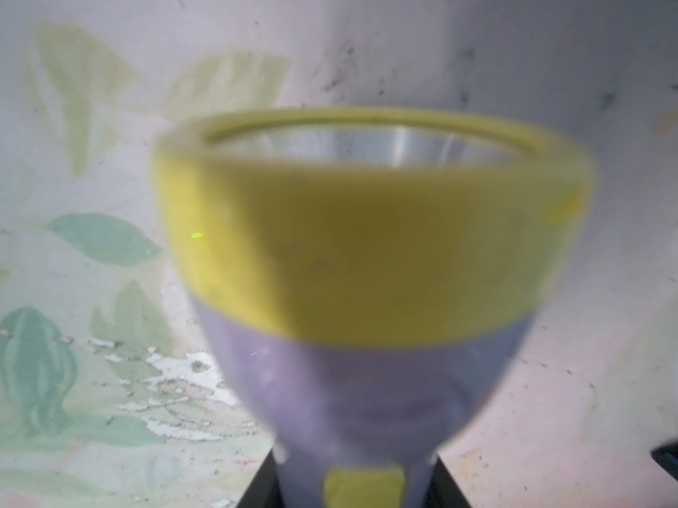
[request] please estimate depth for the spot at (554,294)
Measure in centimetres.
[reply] 11.6
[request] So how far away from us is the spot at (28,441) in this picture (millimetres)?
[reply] 122
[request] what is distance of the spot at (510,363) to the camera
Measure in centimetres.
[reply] 13.1
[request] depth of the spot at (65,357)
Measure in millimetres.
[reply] 105
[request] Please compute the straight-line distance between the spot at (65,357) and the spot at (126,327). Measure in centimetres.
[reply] 2.6
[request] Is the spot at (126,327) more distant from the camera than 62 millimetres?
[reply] yes
